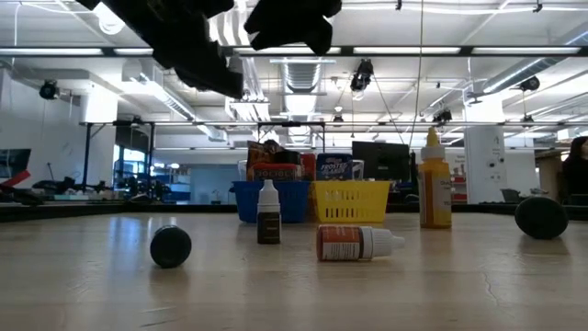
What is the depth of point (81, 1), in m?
0.334
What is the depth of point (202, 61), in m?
0.301
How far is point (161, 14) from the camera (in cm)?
26.7
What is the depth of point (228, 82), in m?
0.307
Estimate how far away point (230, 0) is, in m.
0.348
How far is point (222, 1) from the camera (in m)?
0.342
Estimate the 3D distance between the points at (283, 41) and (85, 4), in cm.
22.9
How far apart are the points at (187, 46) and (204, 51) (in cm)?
1.7
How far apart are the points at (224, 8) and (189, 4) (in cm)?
4.5
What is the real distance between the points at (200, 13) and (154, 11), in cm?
4.1
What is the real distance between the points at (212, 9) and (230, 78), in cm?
10.4
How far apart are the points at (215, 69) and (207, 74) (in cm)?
1.0
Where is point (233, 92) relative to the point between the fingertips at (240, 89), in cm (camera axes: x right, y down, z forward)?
-0.9, 0.1, 1.0
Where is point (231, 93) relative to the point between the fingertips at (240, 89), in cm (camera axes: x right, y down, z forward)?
-1.2, 0.2, 1.0
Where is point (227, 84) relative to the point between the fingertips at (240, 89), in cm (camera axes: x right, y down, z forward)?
-1.0, -0.2, -1.6
